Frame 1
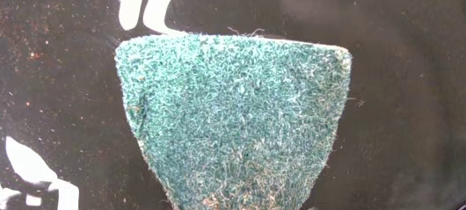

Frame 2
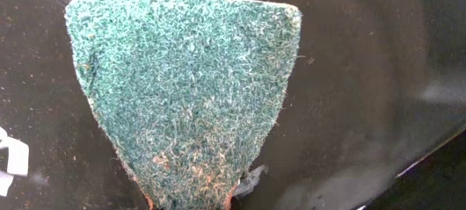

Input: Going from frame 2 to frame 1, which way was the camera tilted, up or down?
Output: up
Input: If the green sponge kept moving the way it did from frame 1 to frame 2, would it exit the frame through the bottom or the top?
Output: the top
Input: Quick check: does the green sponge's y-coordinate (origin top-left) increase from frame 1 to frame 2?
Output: no
